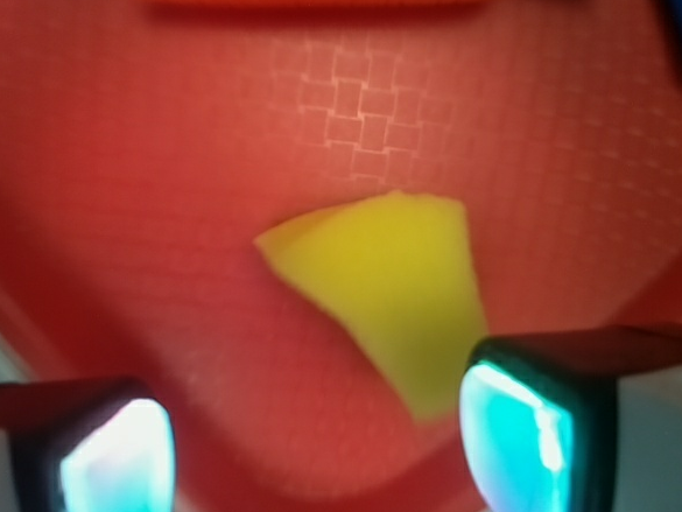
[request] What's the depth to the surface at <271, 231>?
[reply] Close to 10.1 cm.
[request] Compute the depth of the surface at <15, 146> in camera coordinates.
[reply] Estimated at 8.9 cm.
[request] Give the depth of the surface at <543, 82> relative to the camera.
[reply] Somewhere near 10.1 cm.
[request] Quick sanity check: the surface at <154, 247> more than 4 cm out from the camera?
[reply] yes
